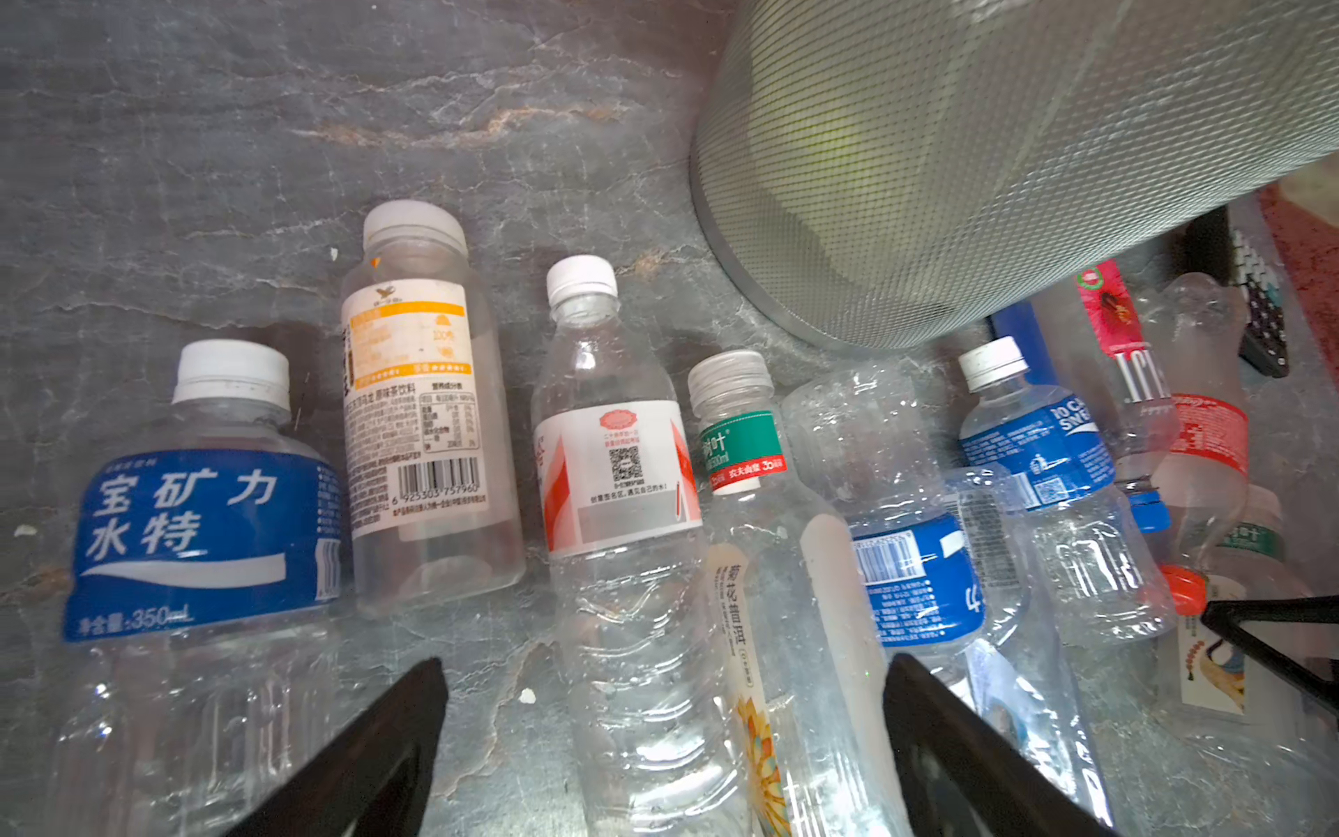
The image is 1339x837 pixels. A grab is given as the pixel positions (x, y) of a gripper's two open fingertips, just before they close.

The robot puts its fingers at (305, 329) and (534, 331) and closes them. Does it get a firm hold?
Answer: Yes

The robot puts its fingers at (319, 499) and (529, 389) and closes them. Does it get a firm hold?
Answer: Yes

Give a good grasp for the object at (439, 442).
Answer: [[319, 412], [530, 389]]

